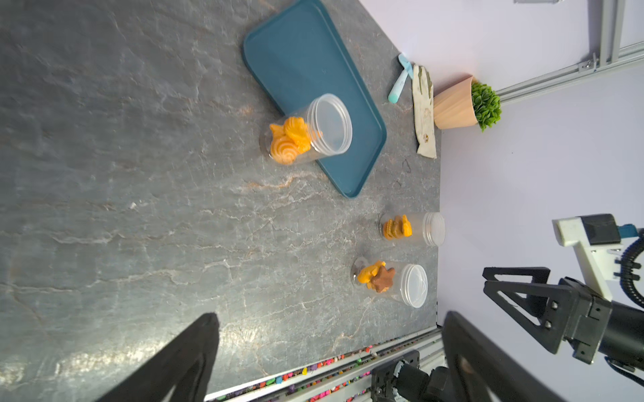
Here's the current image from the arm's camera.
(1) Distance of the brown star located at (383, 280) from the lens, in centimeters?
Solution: About 40.2 cm
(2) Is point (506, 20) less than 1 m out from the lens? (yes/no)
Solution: Yes
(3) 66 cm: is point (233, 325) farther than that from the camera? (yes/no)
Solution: No
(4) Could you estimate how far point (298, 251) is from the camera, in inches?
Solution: About 14.2 in
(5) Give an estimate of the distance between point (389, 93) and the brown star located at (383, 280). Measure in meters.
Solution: About 0.429 m
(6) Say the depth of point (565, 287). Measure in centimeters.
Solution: About 22.1 cm
